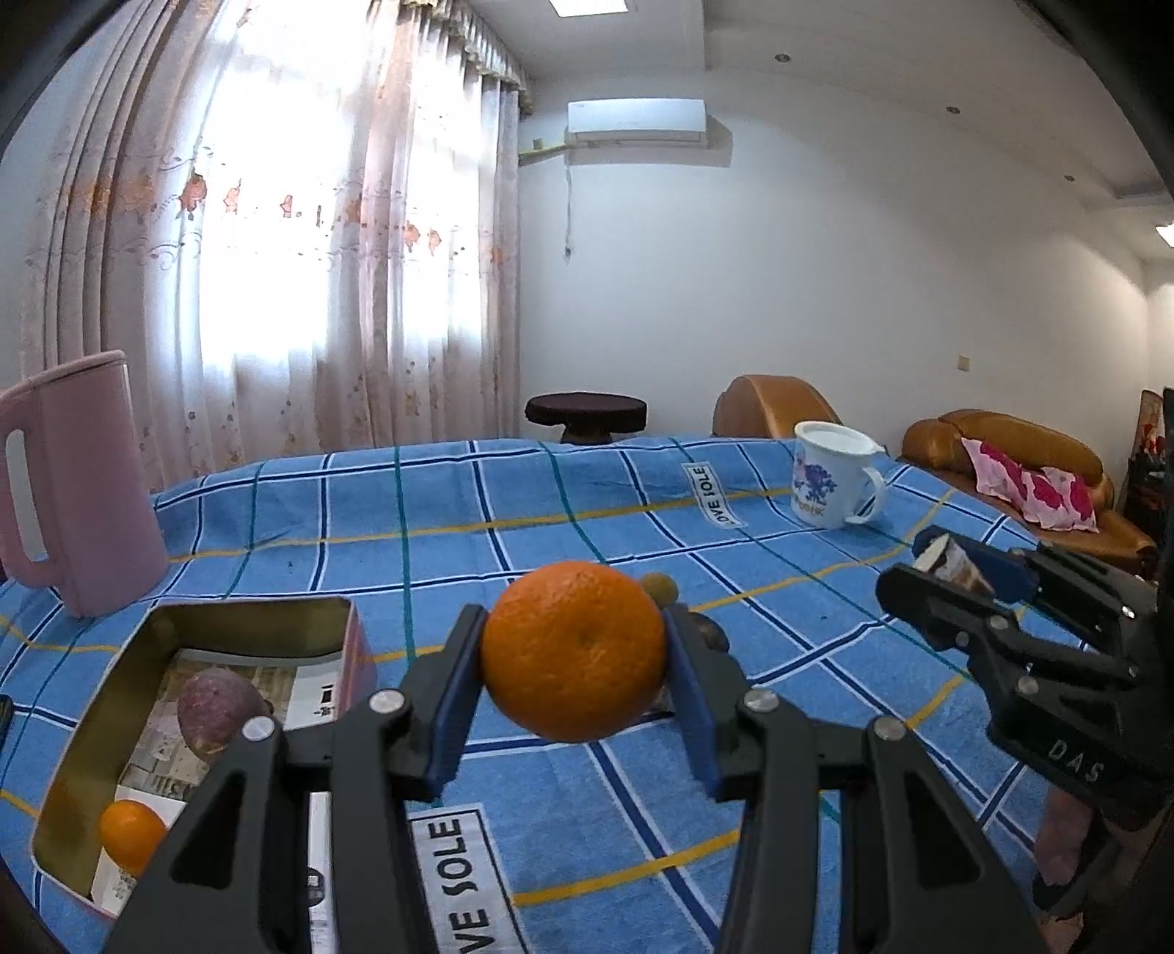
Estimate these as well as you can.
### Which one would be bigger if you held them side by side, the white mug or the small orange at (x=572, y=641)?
The white mug

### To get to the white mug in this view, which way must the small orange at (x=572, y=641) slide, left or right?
Right

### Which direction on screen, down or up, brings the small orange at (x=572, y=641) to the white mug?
Up

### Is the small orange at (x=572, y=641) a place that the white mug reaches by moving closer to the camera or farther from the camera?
Closer

